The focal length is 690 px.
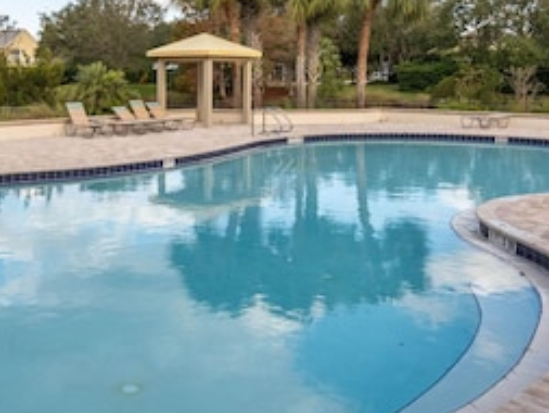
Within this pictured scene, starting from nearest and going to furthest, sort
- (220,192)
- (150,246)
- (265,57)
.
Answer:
(150,246) → (220,192) → (265,57)

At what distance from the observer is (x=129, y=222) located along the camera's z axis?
886 cm

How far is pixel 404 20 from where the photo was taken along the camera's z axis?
74.3ft

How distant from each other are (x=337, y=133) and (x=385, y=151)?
73.8 inches

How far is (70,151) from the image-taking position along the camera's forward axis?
45.4 feet

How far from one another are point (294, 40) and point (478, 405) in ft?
82.3

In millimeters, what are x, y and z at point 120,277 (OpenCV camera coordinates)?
(-1512, 674, 6707)

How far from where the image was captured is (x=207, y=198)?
34.7 ft

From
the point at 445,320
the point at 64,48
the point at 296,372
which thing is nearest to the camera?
the point at 296,372

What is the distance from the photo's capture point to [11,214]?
913 centimetres

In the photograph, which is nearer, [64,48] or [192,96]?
[192,96]

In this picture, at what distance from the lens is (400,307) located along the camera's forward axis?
612 cm

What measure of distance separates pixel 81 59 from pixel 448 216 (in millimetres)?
24992

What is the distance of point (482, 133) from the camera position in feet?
59.9

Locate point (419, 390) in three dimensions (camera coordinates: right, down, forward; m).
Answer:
(0.89, 1.14, 4.66)

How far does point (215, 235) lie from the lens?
8.43 meters

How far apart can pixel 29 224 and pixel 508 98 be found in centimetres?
1808

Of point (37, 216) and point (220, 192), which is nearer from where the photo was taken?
point (37, 216)

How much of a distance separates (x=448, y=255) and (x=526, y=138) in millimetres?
10741

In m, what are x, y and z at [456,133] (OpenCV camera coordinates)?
(4.65, -1.95, 18.47)

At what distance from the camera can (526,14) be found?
112 ft

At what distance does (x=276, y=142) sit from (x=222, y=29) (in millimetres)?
8973

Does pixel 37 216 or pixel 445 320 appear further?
pixel 37 216
